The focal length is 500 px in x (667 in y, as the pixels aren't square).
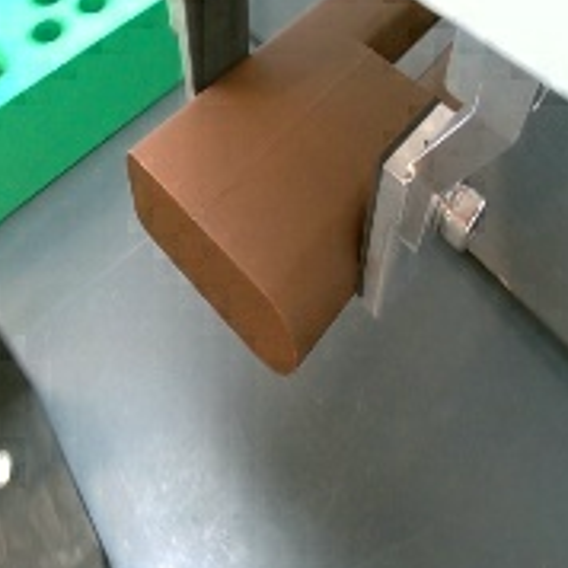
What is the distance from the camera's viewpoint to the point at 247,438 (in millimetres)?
225

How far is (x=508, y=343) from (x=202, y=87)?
0.581 ft

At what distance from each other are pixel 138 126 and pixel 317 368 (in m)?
0.177

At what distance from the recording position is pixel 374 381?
23.8cm

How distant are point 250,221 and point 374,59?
6.7 cm

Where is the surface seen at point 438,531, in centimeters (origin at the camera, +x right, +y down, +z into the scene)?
(6.4, 7.7, 20.6)

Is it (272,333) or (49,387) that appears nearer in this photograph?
(272,333)

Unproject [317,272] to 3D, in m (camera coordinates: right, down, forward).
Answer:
(0.008, -0.002, 0.125)

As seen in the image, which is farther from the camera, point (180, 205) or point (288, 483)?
point (288, 483)

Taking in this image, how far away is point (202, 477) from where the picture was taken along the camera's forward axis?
0.217 meters

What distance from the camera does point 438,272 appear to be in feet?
0.874

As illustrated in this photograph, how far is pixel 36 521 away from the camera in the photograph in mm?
202

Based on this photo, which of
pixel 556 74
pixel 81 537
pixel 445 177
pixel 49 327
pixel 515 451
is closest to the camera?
pixel 556 74

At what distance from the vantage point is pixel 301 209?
0.131 metres

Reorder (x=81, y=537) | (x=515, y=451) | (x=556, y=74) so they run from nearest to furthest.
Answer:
(x=556, y=74)
(x=81, y=537)
(x=515, y=451)

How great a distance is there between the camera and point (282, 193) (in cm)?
13.3

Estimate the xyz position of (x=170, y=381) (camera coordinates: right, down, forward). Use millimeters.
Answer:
(-55, 35, 239)

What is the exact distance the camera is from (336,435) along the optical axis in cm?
22.6

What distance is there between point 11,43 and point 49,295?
0.117 meters

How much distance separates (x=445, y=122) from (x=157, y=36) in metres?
0.250

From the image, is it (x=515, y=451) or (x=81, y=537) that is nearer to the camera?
(x=81, y=537)

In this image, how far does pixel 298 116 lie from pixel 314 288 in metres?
0.045

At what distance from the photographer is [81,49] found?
11.04 inches
